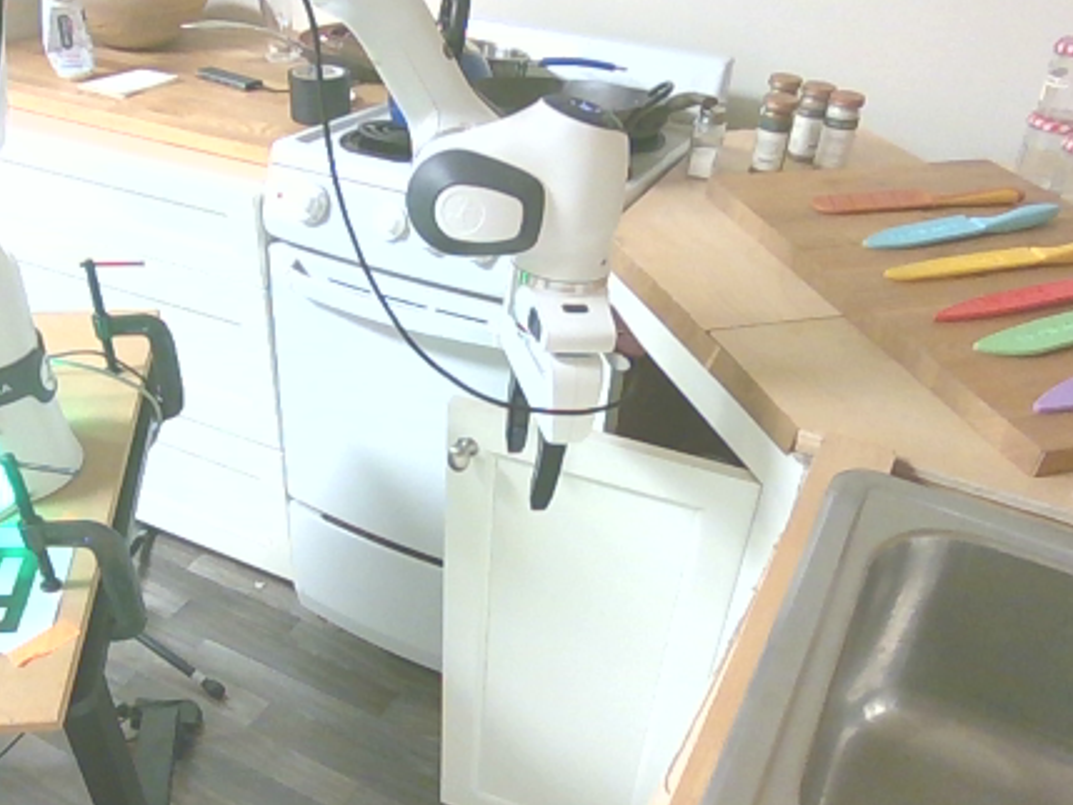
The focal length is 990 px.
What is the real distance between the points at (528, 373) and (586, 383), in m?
0.09
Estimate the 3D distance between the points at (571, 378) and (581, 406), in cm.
2.6
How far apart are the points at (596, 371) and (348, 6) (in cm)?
33.9
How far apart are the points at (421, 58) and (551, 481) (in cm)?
37.9
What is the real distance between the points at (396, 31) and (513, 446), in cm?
39.3
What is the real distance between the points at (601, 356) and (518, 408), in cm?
17.1
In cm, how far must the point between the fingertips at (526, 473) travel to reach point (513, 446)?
4.1
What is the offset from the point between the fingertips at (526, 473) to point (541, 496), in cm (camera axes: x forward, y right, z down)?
-4.1, 1.2, 2.2
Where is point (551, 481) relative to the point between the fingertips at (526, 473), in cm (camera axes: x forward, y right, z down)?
-5.3, 2.1, 0.8
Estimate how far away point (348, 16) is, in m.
0.77
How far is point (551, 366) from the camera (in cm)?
80.2
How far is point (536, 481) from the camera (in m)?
0.91
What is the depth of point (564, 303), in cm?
81.1
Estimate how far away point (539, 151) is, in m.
0.76
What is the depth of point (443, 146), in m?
0.76
